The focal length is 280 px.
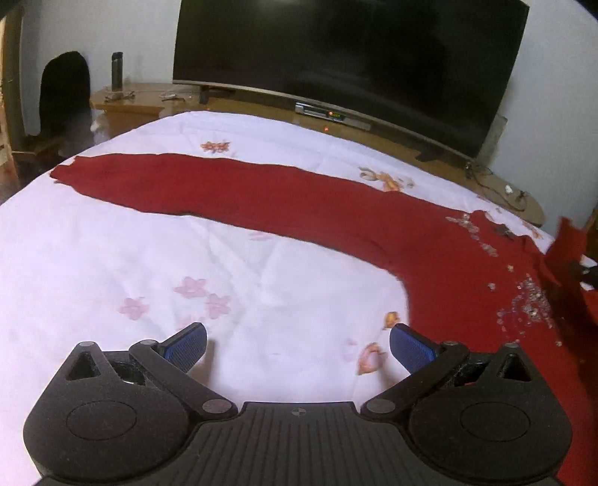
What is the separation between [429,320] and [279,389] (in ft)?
0.43

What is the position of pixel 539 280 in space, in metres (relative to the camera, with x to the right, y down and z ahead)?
(0.361, 0.033, 0.307)

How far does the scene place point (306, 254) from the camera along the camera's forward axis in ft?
0.78

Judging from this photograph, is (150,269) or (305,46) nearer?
(150,269)

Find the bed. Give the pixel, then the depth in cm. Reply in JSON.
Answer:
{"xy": [112, 261], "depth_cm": 18.1}

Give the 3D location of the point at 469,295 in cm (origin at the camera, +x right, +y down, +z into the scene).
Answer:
(17.0, 3.7, 24.3)

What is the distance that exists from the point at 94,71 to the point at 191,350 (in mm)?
2006

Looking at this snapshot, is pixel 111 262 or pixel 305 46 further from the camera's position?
pixel 305 46

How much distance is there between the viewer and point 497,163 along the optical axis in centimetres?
101.6

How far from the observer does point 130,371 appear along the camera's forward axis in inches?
3.19

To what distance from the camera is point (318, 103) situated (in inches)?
33.86

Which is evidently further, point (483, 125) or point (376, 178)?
point (483, 125)

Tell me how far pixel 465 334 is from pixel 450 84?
34.07 inches

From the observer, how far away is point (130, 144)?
31.5 cm

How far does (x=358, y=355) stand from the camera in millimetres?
177

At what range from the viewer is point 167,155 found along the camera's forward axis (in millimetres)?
303

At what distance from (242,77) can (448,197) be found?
2.722ft

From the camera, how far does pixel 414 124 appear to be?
0.82m
